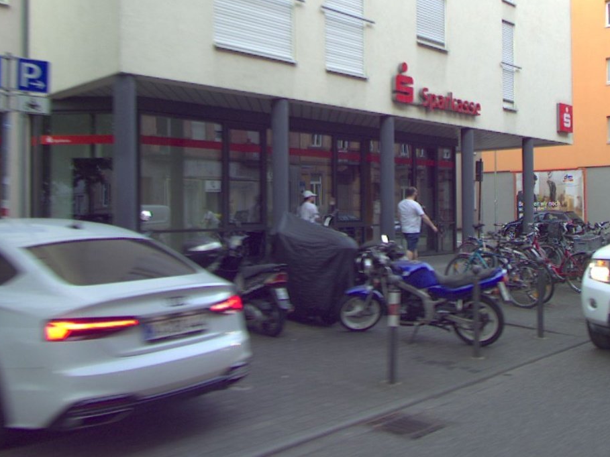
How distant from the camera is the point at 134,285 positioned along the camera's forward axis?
14.1 ft

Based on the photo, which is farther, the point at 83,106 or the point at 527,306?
the point at 83,106

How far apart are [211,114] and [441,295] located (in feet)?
22.0

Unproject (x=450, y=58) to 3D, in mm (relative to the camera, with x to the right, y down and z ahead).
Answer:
(3398, -3848, 15507)

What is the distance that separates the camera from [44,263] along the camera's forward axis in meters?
4.39

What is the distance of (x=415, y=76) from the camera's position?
14542mm

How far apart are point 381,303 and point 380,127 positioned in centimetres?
668

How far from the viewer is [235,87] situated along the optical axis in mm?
11012

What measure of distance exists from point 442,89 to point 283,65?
5.01 meters

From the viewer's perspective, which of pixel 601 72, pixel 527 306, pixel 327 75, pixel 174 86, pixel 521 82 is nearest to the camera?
pixel 527 306

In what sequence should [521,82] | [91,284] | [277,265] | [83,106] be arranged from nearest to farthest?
[91,284], [277,265], [83,106], [521,82]

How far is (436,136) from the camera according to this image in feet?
59.6

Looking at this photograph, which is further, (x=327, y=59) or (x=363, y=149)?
(x=363, y=149)

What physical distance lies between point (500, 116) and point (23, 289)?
14.9 metres

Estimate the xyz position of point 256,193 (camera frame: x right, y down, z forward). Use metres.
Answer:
(-1.07, -0.74, 14.58)

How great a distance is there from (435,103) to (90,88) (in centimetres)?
756

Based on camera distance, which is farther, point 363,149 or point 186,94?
point 363,149

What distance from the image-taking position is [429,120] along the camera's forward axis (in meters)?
15.4

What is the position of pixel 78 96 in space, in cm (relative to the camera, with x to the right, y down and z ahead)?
(-400, -224, 1162)

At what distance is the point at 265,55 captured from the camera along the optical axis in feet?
37.4

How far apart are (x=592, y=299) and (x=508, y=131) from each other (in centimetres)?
1151

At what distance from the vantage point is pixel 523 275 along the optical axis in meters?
10.1

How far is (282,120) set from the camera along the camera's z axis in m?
11.8
